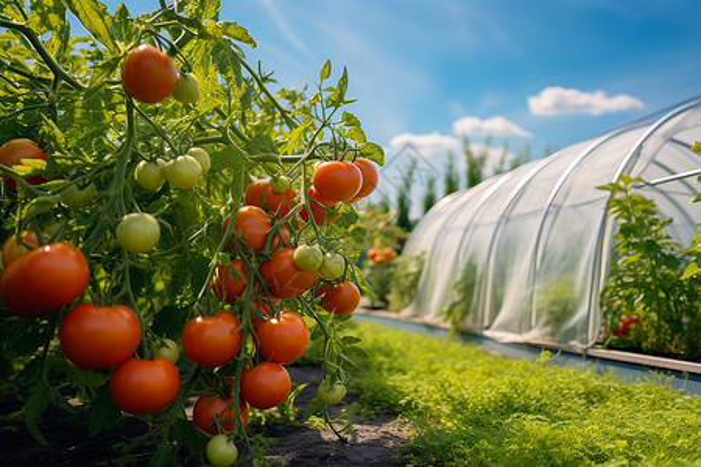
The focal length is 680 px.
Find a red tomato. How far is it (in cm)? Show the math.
Pixel: (100, 335)
Edges: (59, 338), (140, 330)
Size in the image = sqrt((140 - 59)**2 + (338 - 330)**2) = 81 px
True size ~ 7.5 cm
Depth = focal length * true size / size in the image = 680 * 7.5 / 81 = 63.0 cm
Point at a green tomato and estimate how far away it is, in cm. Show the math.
Pixel: (137, 232)
Edges: (117, 237), (159, 226)
Size in the image = sqrt((159 - 117)**2 + (237 - 226)**2) = 43 px
True size ~ 4.0 cm
Depth = focal length * true size / size in the image = 680 * 4.0 / 43 = 63.3 cm
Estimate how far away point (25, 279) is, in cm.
58.7
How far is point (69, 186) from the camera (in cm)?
67.1
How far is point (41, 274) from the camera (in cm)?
58.6
